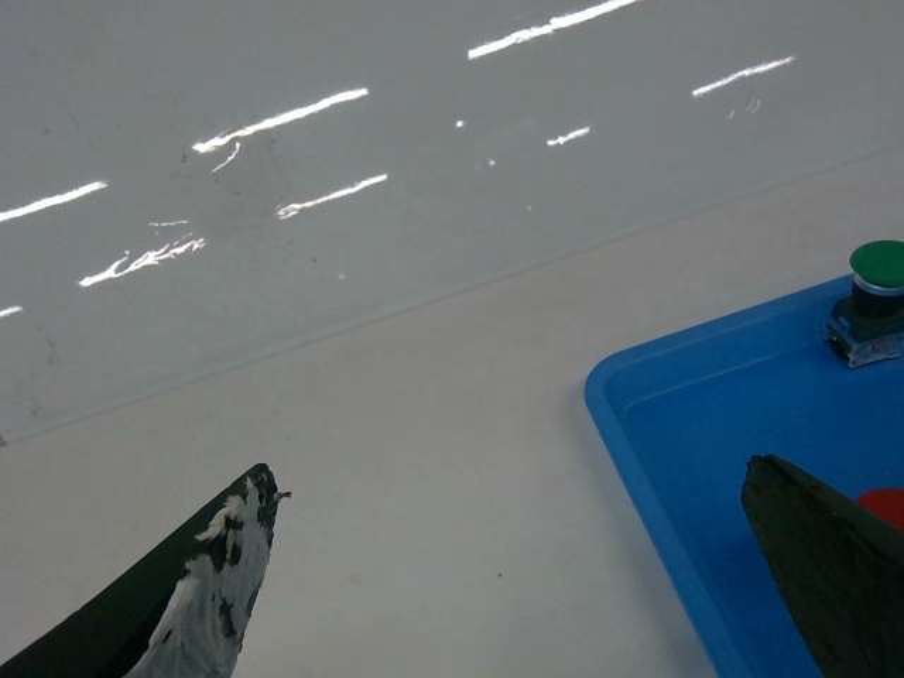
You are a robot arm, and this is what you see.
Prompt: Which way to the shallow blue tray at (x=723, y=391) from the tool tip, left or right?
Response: To line up with the shallow blue tray at (x=723, y=391), the gripper must shift right.

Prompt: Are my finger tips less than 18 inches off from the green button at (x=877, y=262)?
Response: Yes.

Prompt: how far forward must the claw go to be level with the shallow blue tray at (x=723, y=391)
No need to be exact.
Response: For the fingertips to be even with the shallow blue tray at (x=723, y=391), the arm must advance 23 centimeters.

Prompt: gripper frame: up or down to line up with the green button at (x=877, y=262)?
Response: In the gripper's own frame, the vertical direction toward the green button at (x=877, y=262) is down.

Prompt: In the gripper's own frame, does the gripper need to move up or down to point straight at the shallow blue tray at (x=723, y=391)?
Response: In the tool frame, pointing straight at the shallow blue tray at (x=723, y=391) requires the gripper to move down.

